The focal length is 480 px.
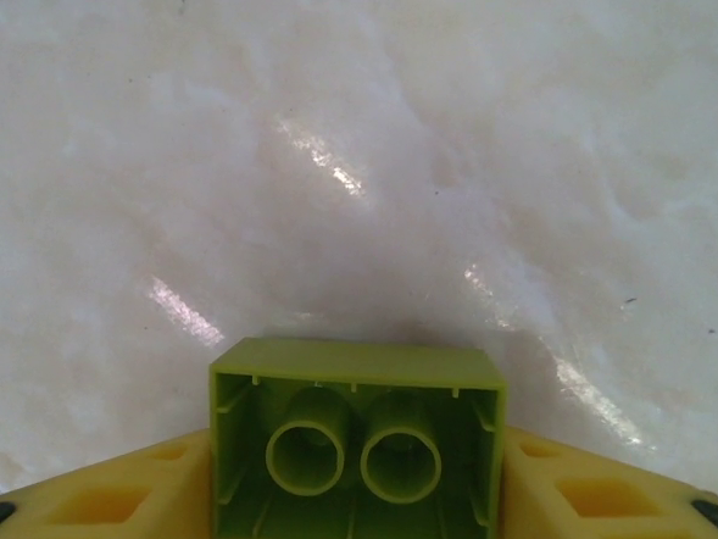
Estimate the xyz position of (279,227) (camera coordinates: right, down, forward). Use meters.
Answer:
(-0.016, -0.009, 0.098)

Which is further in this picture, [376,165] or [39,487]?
[376,165]

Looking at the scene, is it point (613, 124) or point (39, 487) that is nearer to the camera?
point (39, 487)

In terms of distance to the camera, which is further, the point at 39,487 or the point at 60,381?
the point at 60,381

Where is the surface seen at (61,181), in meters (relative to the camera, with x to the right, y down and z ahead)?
(-0.064, -0.019, 0.100)

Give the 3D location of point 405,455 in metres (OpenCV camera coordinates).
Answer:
(0.009, 0.035, 0.090)

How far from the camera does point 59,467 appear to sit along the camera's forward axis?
10.7 centimetres

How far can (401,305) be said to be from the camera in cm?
9.7

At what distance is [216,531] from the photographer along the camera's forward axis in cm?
8.0

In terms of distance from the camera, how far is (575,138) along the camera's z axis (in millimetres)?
92

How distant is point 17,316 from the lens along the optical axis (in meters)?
0.10

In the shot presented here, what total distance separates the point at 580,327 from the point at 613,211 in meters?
0.02

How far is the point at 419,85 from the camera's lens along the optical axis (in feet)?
0.30

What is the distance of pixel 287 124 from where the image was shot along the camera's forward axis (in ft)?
0.31

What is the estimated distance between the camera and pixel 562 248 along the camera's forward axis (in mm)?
94

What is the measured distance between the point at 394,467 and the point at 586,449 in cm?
4.1

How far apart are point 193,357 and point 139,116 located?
0.170 ft

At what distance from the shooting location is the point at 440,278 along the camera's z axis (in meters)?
0.10

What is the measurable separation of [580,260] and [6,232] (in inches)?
4.76

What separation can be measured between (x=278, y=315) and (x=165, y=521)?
0.150ft

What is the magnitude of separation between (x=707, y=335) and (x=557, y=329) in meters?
0.03
